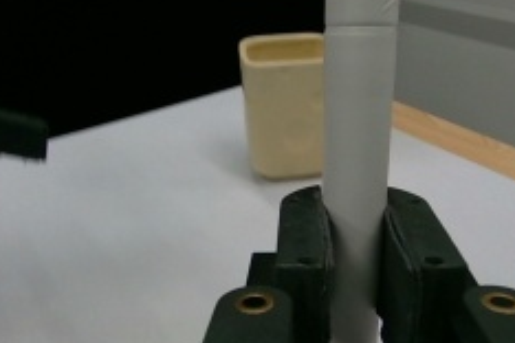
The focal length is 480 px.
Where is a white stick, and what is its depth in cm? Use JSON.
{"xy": [359, 181], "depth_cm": 7.9}
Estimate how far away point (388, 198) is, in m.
0.089
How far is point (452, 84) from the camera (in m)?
1.642
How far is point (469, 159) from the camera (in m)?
0.500
